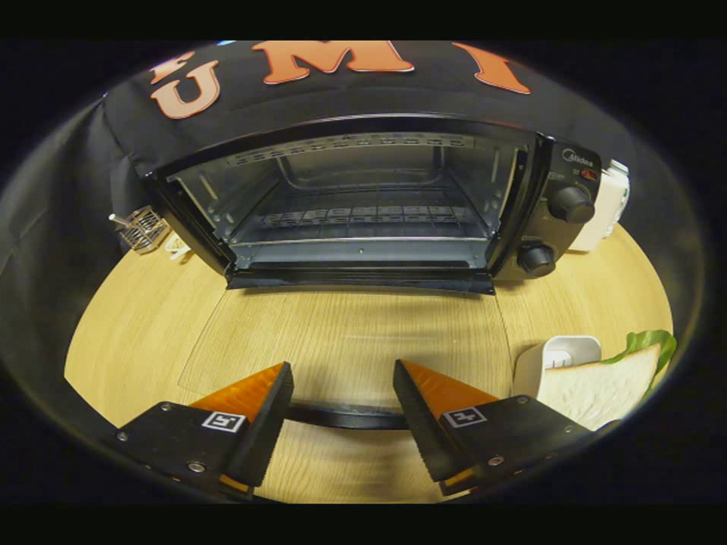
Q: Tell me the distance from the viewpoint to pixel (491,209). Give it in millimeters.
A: 183 mm.
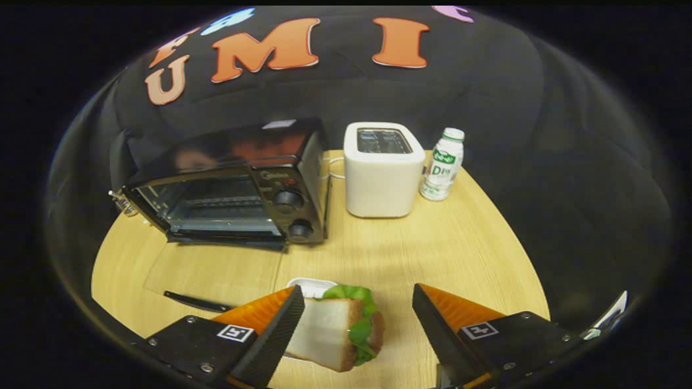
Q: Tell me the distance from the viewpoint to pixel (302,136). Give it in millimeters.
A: 284 mm.
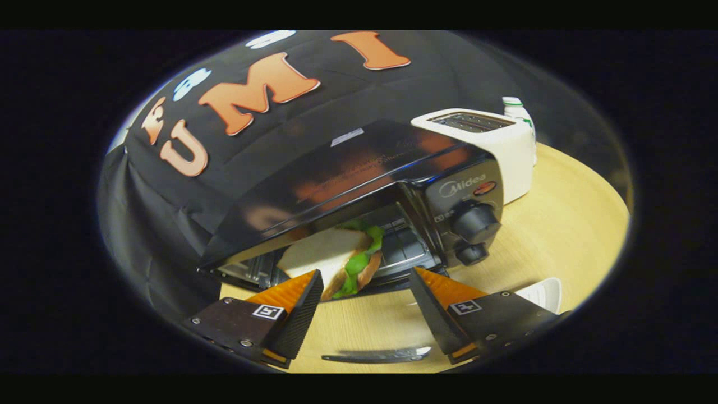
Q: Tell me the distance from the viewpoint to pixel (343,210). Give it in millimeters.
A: 115 mm.
